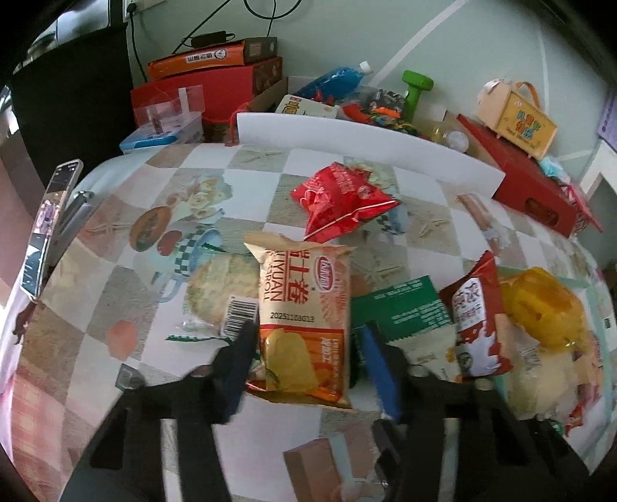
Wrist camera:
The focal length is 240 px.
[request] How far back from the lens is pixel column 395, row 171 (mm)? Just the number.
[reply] 255
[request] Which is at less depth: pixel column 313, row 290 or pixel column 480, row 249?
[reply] pixel column 313, row 290
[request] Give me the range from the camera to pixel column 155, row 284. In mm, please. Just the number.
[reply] 156
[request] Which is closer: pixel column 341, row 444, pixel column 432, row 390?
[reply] pixel column 432, row 390
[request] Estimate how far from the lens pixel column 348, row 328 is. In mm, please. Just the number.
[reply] 115
